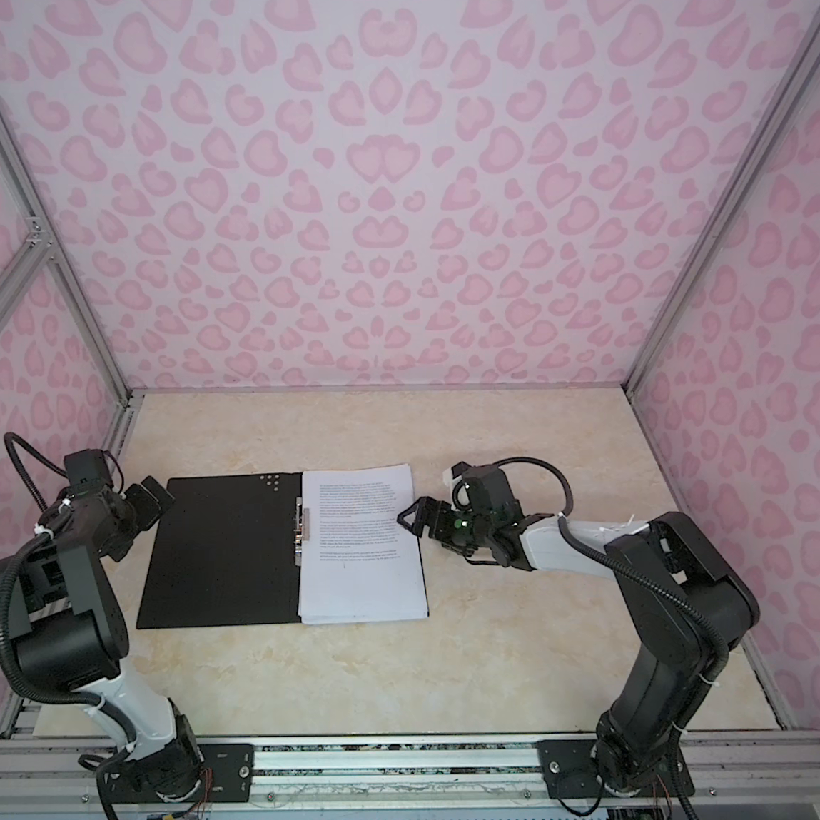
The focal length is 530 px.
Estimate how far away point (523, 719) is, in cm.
79.9
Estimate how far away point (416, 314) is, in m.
1.121
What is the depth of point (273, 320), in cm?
112.7
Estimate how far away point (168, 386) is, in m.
1.264
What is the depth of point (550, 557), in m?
0.673
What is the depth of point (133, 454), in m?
1.138
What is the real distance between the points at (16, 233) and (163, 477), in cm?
49.8
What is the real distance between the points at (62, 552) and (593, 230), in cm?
99.0
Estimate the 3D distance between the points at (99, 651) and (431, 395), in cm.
89.6
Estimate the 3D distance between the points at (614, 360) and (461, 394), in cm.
35.5
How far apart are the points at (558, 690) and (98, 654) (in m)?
0.678
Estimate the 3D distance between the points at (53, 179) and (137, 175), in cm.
14.1
